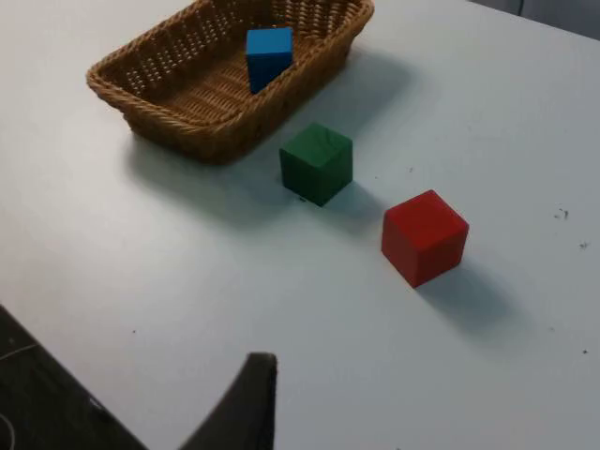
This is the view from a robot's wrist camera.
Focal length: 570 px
**Question:** Measured side to side, is the red cube at column 424, row 239 larger than 20 cm? Reply YES or NO.
**Answer:** NO

**Question:** Grasp planning: width of the green block at column 315, row 159? Answer in a sentence.
**Answer:** Side to side, the width of the green block at column 315, row 159 is about 7.4 cm.

**Question:** What's the range from the camera to the blue cube at column 269, row 44? Answer in a sentence.
**Answer:** From the viewpoint of this photo, the blue cube at column 269, row 44 is 61.4 cm away.

